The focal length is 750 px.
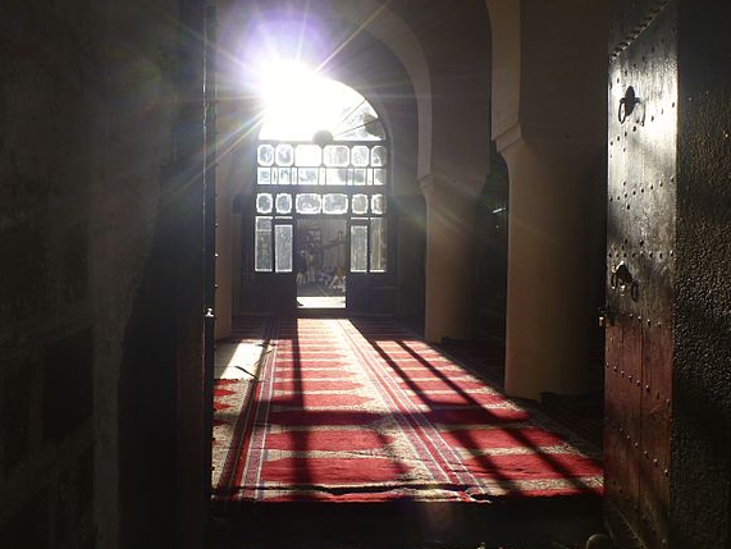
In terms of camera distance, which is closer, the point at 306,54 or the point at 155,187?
the point at 155,187

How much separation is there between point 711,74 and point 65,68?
171 cm

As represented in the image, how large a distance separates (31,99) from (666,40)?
2051 millimetres

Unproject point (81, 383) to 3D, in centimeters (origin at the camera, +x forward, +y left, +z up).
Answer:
(163, 63, -24)

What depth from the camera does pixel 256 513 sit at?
323cm

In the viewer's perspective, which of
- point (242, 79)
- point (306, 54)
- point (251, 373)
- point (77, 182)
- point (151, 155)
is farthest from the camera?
point (306, 54)

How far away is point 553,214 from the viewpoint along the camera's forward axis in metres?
5.85

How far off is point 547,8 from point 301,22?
20.4 feet

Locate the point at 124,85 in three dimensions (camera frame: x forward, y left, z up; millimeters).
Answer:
(1930, 624, 491)

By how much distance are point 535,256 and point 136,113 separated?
4.39m

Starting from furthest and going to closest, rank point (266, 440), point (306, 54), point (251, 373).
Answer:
1. point (306, 54)
2. point (251, 373)
3. point (266, 440)

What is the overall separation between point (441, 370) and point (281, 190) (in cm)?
814

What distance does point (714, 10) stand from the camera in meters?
2.13

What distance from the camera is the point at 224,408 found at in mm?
5432

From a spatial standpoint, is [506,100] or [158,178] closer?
[158,178]

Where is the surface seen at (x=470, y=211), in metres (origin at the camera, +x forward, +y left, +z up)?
(9.53, -1.34, 0.80)

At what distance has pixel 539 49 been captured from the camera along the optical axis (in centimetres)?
563

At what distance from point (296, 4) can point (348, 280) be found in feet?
20.1

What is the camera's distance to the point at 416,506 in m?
3.29

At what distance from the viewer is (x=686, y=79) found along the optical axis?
2.28m

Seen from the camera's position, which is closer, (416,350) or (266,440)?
(266,440)

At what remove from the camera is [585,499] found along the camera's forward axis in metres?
3.42

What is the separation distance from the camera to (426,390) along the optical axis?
6.43 meters
